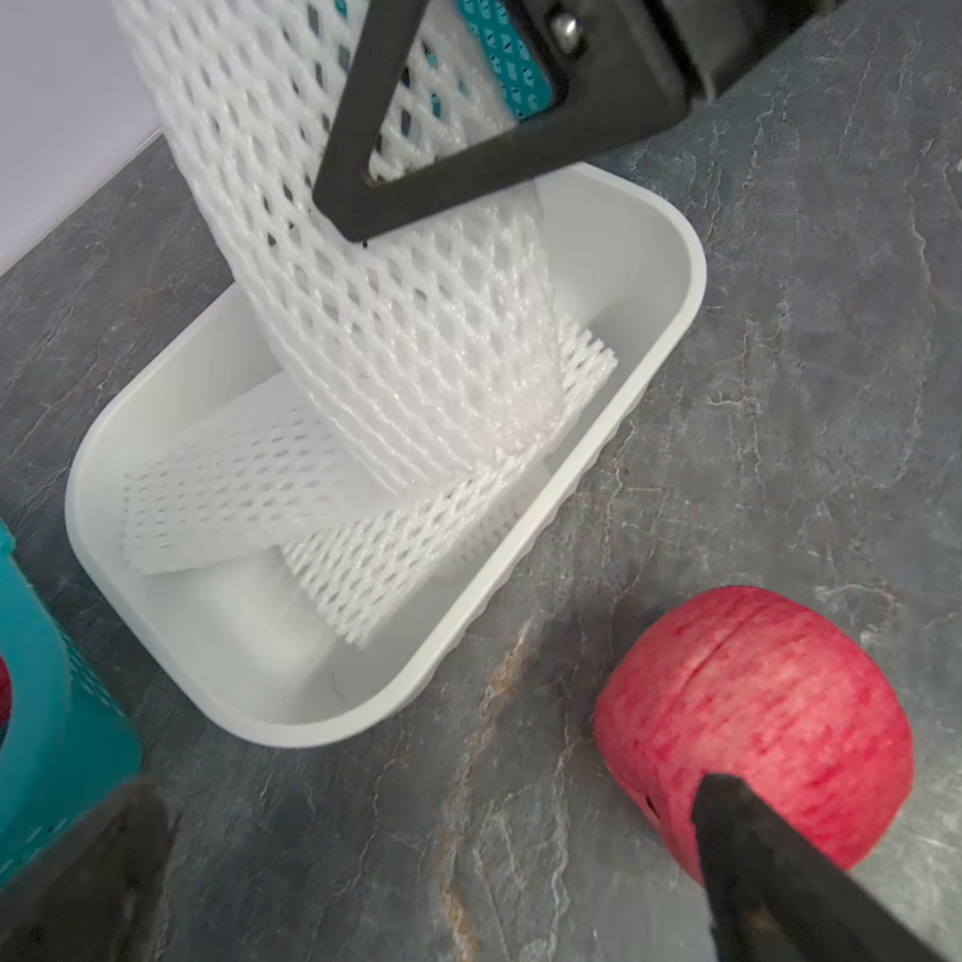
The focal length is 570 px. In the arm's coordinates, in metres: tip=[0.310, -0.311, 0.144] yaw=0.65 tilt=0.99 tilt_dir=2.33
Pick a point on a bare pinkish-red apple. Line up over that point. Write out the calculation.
Bare pinkish-red apple: at (741, 690)
Going straight down, the gripper lands at: (475, 822)
Offset right in the image ≈ 0.075 m
Offset up in the image ≈ 0.027 m
Image right, in the arm's axes = (cos(yaw), sin(yaw)) = (cos(0.65), sin(0.65)) = (0.796, 0.605)
Image up, in the arm's axes = (-sin(yaw), cos(yaw)) = (-0.605, 0.796)
Move = offset right × image right + offset up × image up = 0.075 × (0.796, 0.605) + 0.027 × (-0.605, 0.796) = (0.043, 0.067) m
New position = tip + move = (0.310, -0.311) + (0.043, 0.067) = (0.353, -0.244) m
Length of the move = √(0.043² + 0.067²) = 0.080 m
Lined up to begin with (within 0.02 m)? 0.080 ≥ 0.02, so no
